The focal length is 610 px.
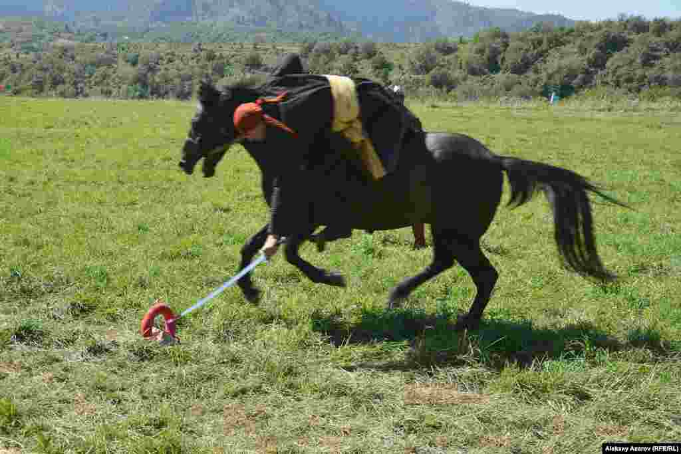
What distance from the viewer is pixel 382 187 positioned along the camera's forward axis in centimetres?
532

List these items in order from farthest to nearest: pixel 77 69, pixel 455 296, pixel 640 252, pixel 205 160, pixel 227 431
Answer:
pixel 77 69 > pixel 640 252 > pixel 455 296 > pixel 205 160 > pixel 227 431

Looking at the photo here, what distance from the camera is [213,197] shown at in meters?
10.6

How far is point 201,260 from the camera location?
7301 millimetres

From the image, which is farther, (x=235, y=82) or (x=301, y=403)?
(x=235, y=82)

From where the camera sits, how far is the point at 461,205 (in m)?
5.27

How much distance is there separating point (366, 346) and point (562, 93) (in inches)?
1987

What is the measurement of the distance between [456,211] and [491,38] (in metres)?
64.3

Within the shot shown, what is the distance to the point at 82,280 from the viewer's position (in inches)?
254

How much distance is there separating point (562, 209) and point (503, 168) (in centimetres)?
61

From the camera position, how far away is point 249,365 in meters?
4.76

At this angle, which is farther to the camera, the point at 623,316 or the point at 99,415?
the point at 623,316

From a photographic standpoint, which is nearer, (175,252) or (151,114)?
(175,252)

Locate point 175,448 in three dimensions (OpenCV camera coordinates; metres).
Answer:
(-0.98, 1.32, 3.67)

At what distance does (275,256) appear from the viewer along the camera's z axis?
751 centimetres

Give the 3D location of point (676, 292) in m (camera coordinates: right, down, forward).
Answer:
(3.63, 0.70, 6.63)

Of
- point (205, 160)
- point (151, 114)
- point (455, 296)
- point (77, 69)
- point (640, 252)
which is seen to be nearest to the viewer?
point (205, 160)

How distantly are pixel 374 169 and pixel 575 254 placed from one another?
6.31ft

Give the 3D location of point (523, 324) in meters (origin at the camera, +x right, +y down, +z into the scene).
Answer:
(1.71, 0.92, 5.76)

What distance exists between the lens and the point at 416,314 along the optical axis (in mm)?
5910

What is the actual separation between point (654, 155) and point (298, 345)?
15440 millimetres

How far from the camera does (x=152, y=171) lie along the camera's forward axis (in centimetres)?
1275

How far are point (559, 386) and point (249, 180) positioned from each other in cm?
880
